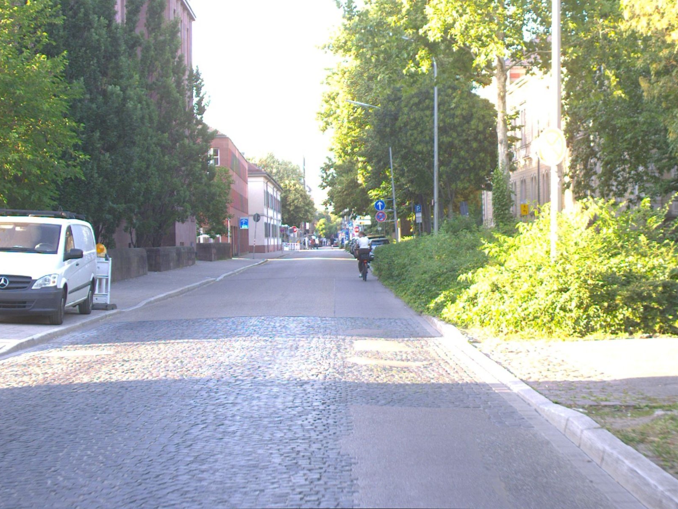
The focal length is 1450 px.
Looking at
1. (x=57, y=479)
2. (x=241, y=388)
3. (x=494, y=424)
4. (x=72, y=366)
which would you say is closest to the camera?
(x=57, y=479)

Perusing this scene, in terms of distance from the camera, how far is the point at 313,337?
20834mm

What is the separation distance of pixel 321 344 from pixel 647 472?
1141 cm

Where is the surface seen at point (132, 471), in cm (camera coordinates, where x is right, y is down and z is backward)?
(-126, 132, -891)

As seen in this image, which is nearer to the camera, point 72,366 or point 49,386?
point 49,386

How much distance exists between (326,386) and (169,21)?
5274 centimetres

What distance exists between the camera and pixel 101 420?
11.5 meters

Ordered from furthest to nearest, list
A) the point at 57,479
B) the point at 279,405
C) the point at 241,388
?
the point at 241,388
the point at 279,405
the point at 57,479

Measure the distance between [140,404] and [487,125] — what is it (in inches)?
1927

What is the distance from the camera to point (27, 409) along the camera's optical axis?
41.2ft

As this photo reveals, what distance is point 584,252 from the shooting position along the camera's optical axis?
2051cm

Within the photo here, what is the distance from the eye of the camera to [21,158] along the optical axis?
28.6m

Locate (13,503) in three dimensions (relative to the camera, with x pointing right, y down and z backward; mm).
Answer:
(-1796, 1365, -8027)

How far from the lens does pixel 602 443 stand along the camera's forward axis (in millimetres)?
9913

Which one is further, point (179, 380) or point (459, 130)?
point (459, 130)

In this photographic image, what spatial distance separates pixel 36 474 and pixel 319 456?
1.83 m

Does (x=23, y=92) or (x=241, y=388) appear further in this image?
(x=23, y=92)

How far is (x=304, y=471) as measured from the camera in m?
8.96

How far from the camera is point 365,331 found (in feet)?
73.7

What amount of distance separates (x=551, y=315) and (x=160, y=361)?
6.49 metres

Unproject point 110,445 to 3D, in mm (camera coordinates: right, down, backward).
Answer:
(-1596, 1328, -10164)

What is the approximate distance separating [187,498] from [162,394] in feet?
17.0

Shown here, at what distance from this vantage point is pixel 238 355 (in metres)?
17.4
